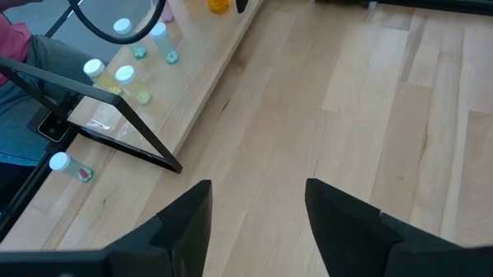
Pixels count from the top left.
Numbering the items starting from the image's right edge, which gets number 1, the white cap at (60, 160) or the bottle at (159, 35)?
the bottle
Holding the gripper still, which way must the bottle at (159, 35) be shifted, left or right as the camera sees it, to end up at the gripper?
right
